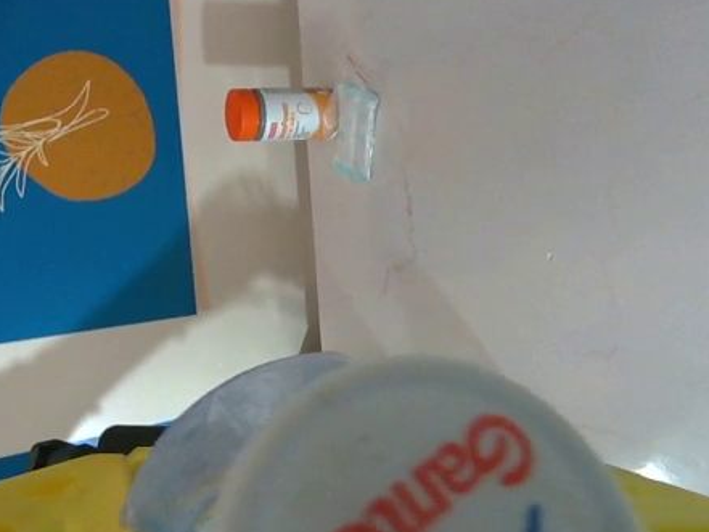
[request] In Hebrew reading order, which of the jar or the printed cap @ (439, 518) would be read first?
[reply] The printed cap
[request] Setting something down next to the printed cap @ (439, 518) but not between the printed cap @ (439, 518) and the jar, which side of the printed cap @ (439, 518) should it go, left or right?
[reply] Right
[request] Lowering the maximum range of a depth filter until one of the jar or the printed cap @ (439, 518) is dropped, which goes first?
[reply] The jar
